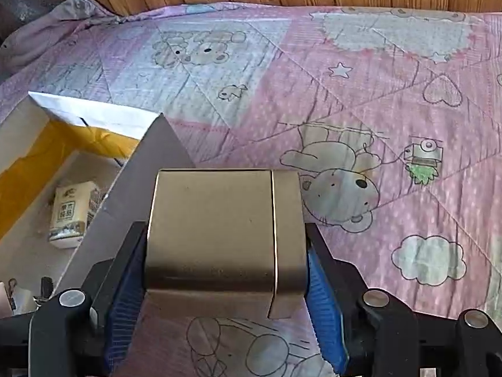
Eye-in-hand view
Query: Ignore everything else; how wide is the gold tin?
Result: approximately 5.0 cm
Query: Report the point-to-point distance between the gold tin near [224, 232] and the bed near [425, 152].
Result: approximately 28.3 cm
